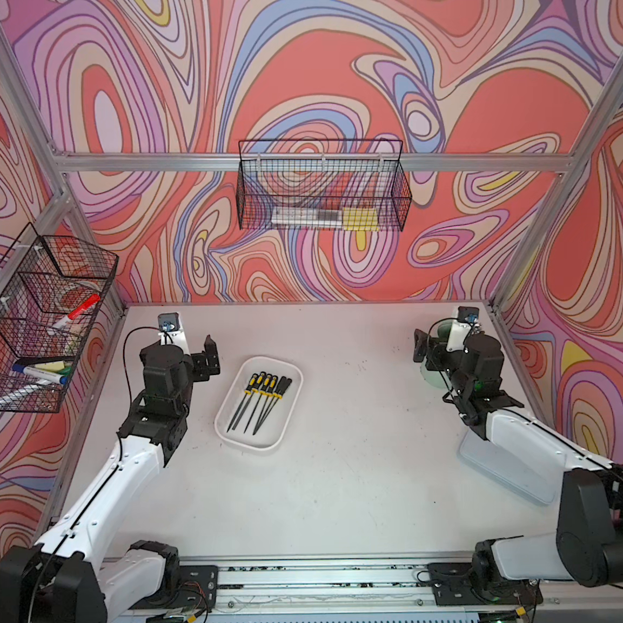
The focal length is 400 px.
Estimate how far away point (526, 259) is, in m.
1.113
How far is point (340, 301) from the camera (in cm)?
126.4
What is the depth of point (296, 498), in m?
0.880
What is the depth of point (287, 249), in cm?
112.5
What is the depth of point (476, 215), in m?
1.043
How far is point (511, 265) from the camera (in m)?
1.156
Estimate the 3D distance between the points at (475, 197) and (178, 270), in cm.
83.7
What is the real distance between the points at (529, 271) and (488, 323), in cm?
17.9
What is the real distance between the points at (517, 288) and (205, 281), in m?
0.940
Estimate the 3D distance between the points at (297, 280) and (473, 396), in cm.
66.8
